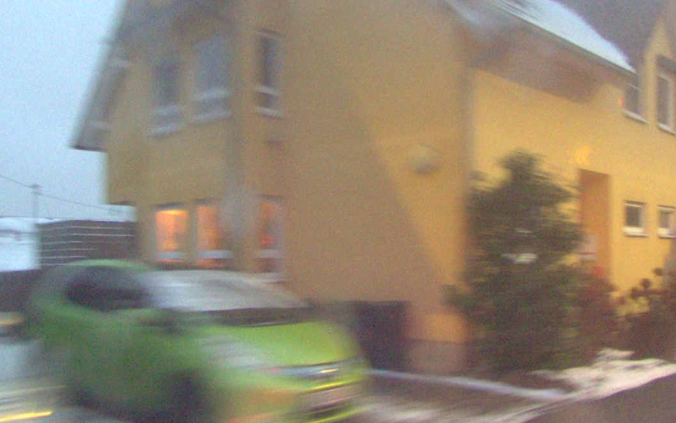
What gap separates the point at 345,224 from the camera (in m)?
10.1

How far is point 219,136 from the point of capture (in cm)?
1091

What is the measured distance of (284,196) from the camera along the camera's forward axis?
1106 centimetres

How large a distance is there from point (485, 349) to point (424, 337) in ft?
2.82

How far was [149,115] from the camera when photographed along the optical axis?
40.9ft

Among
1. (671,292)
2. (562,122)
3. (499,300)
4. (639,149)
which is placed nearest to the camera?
(499,300)

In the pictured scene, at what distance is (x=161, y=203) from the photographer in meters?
12.2

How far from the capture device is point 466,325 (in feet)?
28.5

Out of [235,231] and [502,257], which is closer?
[502,257]

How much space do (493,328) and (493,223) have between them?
1251 millimetres

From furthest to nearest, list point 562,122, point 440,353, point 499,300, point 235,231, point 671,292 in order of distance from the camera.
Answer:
point 671,292
point 562,122
point 235,231
point 440,353
point 499,300

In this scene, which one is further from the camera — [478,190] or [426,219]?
[426,219]

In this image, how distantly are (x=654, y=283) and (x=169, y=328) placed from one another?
10.4 m

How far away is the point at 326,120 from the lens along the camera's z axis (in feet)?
34.3

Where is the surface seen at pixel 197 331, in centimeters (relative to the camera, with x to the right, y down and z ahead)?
(-111, 91, 488)

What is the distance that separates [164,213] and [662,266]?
1041cm

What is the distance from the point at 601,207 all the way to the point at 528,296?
5671mm

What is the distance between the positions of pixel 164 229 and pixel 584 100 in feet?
25.9

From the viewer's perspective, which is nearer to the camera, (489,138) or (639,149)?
(489,138)

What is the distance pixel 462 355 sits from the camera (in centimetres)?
867

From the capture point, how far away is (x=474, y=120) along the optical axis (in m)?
9.08

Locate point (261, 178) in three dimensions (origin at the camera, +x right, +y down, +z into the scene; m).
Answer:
(-1.31, -0.54, 10.67)

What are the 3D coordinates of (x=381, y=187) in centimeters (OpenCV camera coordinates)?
(62, -34, 967)
